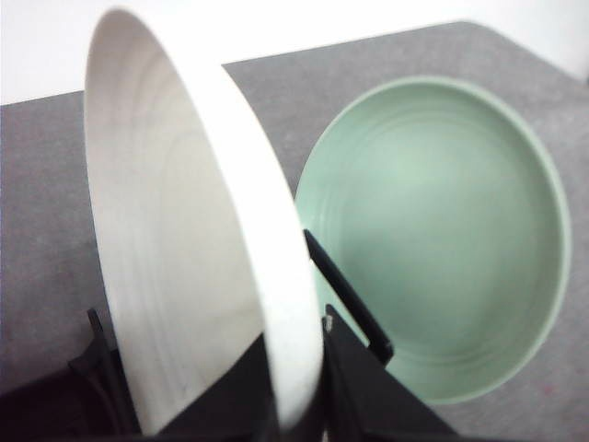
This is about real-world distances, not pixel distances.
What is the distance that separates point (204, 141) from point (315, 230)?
189 mm

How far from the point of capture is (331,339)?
0.342ft

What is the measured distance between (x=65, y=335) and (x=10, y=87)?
32.2 centimetres

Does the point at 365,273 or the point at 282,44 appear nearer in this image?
the point at 365,273

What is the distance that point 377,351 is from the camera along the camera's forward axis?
263 mm

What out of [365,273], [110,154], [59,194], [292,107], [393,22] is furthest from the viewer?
[393,22]

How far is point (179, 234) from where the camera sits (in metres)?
0.20

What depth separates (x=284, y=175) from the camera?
45.6 cm

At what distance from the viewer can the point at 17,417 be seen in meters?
0.26

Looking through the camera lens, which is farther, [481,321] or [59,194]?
[59,194]

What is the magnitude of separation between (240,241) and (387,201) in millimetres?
173

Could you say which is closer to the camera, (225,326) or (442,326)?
(225,326)

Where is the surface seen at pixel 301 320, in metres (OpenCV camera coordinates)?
(-0.001, 0.021, 0.086)

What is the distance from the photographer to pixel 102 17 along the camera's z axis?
0.482 ft

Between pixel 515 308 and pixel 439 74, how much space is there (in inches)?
19.89

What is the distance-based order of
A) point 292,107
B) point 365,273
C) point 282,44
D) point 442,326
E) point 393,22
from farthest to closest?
point 393,22 > point 282,44 > point 292,107 > point 365,273 > point 442,326

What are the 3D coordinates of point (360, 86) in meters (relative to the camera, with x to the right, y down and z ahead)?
(0.077, -0.192, 0.598)

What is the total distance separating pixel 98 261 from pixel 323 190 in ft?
0.66

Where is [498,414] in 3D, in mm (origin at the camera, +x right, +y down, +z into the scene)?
(141, 143, 310)

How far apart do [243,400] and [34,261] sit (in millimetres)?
345

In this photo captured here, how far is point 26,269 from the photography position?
1.127ft

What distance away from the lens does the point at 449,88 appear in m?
0.25

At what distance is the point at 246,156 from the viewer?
8.8 cm
